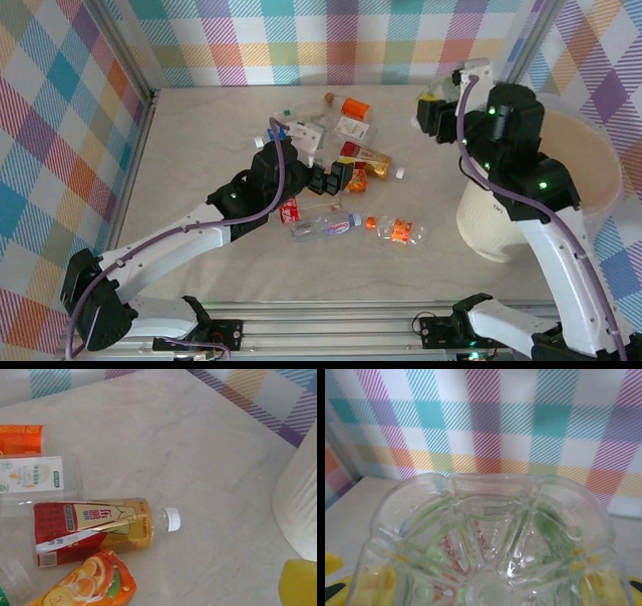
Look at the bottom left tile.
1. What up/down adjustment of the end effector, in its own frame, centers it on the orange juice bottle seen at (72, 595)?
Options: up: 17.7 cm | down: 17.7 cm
down: 17.7 cm
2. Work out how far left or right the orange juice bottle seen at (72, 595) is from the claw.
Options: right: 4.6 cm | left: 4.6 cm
left: 4.6 cm
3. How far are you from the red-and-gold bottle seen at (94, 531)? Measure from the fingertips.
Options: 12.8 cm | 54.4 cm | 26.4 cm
26.4 cm
